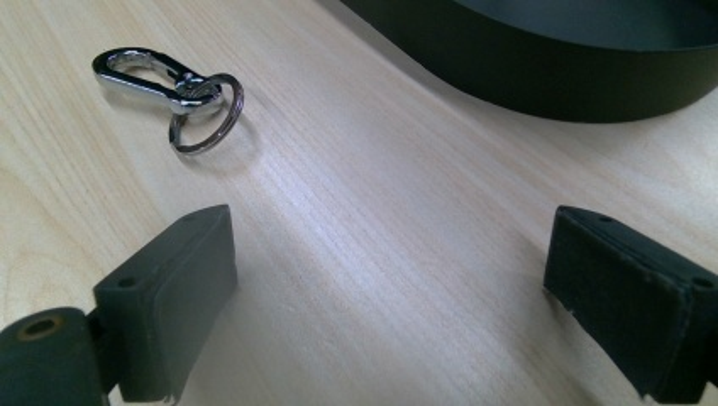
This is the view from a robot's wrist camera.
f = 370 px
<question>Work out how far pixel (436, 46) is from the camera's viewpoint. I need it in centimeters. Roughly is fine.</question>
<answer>13</answer>
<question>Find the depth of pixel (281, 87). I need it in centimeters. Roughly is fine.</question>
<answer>13</answer>
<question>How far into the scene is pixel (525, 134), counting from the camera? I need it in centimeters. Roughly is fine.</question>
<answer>12</answer>
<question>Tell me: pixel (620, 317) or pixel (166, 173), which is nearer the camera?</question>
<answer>pixel (620, 317)</answer>
